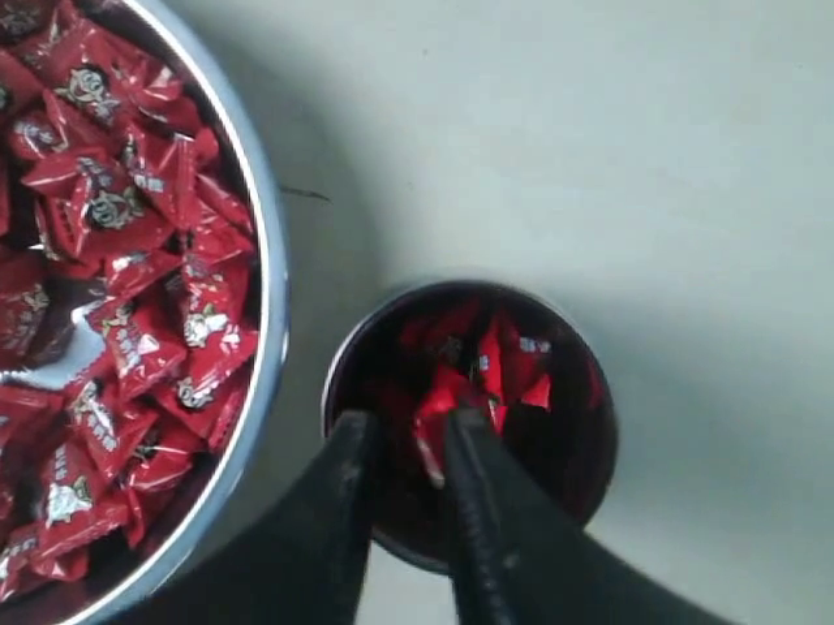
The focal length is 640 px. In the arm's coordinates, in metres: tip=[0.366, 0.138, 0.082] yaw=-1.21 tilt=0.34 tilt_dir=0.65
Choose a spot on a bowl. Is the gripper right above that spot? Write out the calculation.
Bowl: at (123, 578)
Where the gripper would land: (437, 369)
Offset right in the picture ≈ -0.088 m
Offset up in the picture ≈ -0.057 m
Picture right, in the arm's axes = (cos(yaw), sin(yaw)) = (cos(-1.21), sin(-1.21)) = (0.353, -0.936)
Picture up, in the arm's axes = (-sin(yaw), cos(yaw)) = (0.936, 0.353)
Move = offset right · picture right + offset up · picture up = -0.088 · (0.353, -0.936) + (-0.057) · (0.936, 0.353) = (-0.084, 0.062) m
New position = tip + move = (0.366, 0.138) + (-0.084, 0.062) = (0.282, 0.200) m
Distance to move = √((-0.084)² + 0.062²) = 0.104 m
Lined up (within 0.02 m)? 0.104 ≥ 0.02, so no
